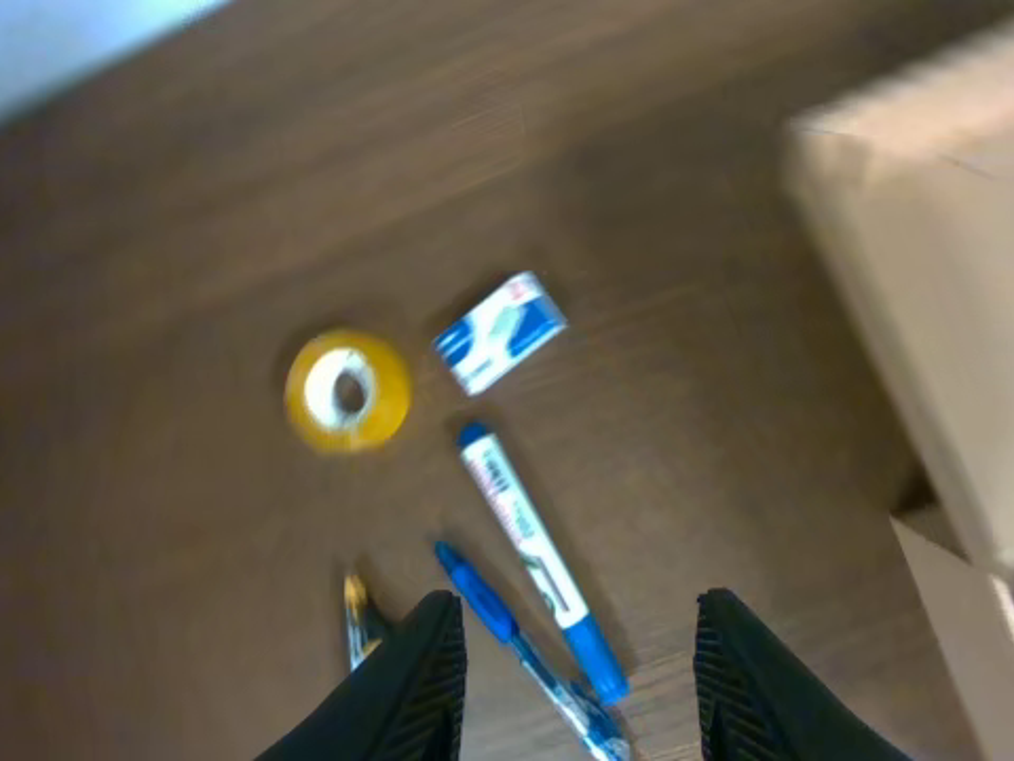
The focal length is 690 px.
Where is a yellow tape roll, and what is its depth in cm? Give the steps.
Pixel: (349, 377)
Edges: (286, 391), (410, 391)
Apparent size = 410 - 286 = 124 px
Real size ≈ 5.8 cm
Depth = focal length × real size / apparent size = 690 × 5.8 / 124 = 32.3 cm
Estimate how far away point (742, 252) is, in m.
0.313
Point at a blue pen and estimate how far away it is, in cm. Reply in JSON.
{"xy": [584, 715], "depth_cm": 31.1}
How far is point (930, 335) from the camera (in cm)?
21.7
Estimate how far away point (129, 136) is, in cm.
36.8
